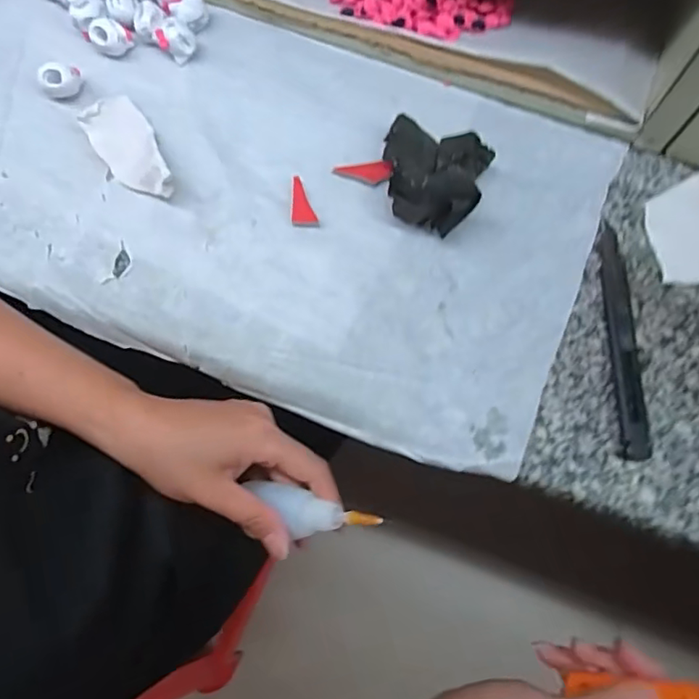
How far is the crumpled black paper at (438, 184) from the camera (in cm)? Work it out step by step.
Edges: (476, 133), (440, 238)
Physical size across the line of sight ≈ 6.8 cm
Apparent size = √((476 - 440)² + (238 - 133)²) = 111 px
Focal length ≈ 570 px
Depth = focal length · physical size / apparent size = 570 · 6.8 / 111 = 34.9 cm
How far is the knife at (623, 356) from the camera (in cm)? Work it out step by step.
Edges: (610, 226), (635, 460)
Physical size across the line of sight ≈ 13.8 cm
Apparent size = √((635 - 610)² + (460 - 226)²) = 235 px
Depth = focal length · physical size / apparent size = 570 · 13.8 / 235 = 33.5 cm
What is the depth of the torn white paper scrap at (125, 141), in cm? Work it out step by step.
Edges: (98, 100), (168, 198)
Physical size across the line of sight ≈ 7.5 cm
Apparent size = √((168 - 98)² + (198 - 100)²) = 120 px
Depth = focal length · physical size / apparent size = 570 · 7.5 / 120 = 35.6 cm
